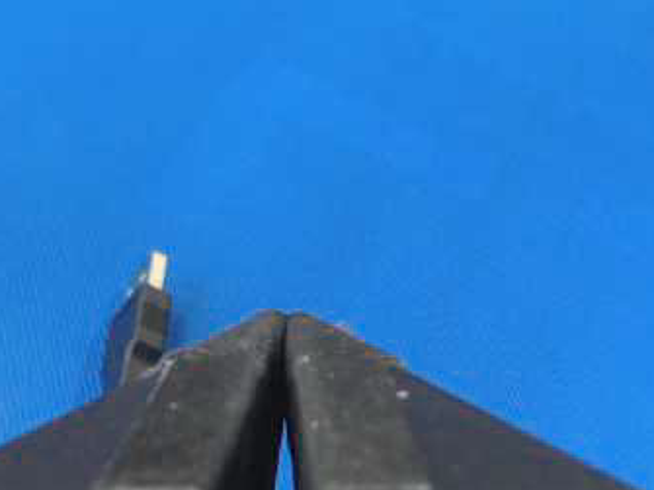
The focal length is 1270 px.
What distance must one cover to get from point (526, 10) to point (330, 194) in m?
0.111

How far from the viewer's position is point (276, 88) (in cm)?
34.2

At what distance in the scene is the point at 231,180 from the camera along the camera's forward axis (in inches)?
12.40

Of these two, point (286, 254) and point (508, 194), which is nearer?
point (286, 254)

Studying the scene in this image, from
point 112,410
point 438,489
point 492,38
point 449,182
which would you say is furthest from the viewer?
point 492,38

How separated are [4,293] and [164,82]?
8.3 centimetres

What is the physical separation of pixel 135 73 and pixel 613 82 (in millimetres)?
142

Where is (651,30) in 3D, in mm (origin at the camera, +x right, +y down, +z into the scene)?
(101, -67, 401)

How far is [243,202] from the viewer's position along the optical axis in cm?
31.1

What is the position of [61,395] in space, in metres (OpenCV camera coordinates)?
(-0.055, 0.031, 0.262)

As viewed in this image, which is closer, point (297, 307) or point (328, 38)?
point (297, 307)

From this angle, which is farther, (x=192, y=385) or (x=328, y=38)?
(x=328, y=38)

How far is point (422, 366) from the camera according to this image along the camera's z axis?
0.290 m

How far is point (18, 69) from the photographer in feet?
1.063

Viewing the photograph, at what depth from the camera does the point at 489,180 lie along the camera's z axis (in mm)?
338

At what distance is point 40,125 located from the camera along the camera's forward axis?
31.2 centimetres

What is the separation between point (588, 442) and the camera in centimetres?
28.7

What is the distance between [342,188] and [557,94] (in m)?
0.082

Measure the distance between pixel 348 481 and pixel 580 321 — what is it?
23.5 cm

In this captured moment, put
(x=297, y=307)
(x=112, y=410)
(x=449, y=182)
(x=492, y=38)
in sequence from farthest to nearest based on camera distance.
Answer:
1. (x=492, y=38)
2. (x=449, y=182)
3. (x=297, y=307)
4. (x=112, y=410)

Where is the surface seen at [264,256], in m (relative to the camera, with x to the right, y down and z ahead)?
(-0.015, 0.003, 0.301)

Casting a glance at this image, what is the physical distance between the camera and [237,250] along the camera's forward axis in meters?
0.300

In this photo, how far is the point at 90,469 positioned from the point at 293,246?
22.0 cm
